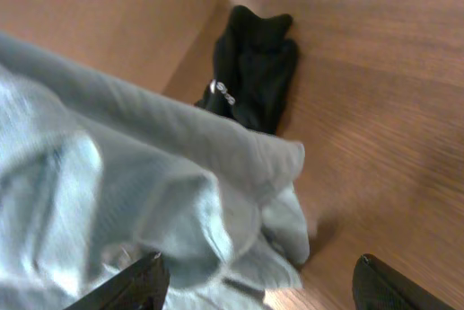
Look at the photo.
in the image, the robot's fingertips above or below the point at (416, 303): above
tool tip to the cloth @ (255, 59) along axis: 16.3 inches
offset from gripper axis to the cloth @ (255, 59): 0.4 inches to the left and 1.0 inches up
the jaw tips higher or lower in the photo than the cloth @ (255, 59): lower
